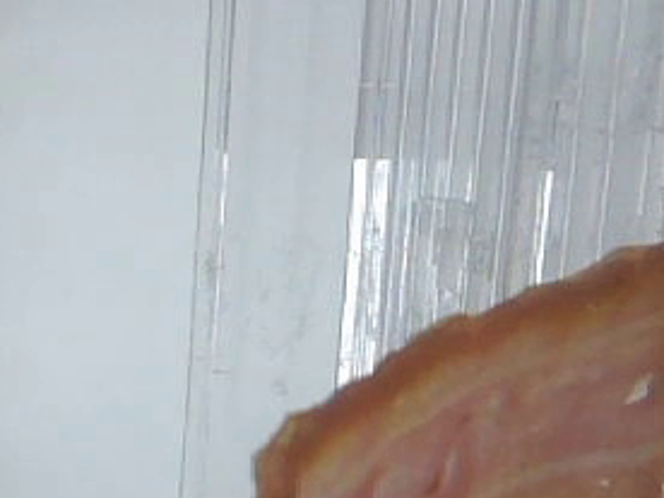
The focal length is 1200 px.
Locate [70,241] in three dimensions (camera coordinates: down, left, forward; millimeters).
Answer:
(-3, 121, 551)

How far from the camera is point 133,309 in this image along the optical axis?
1.630 ft

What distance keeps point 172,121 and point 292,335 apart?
130mm

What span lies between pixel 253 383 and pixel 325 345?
2.6 centimetres

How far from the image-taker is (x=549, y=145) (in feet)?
0.964

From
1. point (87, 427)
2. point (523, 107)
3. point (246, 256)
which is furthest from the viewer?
point (87, 427)

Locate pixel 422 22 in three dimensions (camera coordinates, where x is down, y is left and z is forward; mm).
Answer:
(-63, -25, 343)

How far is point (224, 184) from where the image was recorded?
1.162 ft

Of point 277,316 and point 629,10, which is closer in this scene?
point 629,10

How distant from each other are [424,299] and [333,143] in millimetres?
64

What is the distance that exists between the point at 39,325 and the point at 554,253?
34.6 centimetres

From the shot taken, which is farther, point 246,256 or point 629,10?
point 246,256

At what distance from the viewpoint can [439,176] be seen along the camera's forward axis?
0.336m

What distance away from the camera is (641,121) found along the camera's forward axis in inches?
11.01

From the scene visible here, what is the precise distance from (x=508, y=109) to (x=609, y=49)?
0.113ft

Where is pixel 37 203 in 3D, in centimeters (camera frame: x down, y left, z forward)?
(-2.3, 14.5, 58.5)

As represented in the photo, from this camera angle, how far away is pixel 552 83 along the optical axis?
10.21 inches

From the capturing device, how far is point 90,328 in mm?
533

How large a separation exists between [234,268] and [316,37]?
7.7cm

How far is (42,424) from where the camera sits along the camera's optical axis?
579 mm

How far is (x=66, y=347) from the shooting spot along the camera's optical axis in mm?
554

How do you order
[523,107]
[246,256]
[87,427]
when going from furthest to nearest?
[87,427] → [246,256] → [523,107]
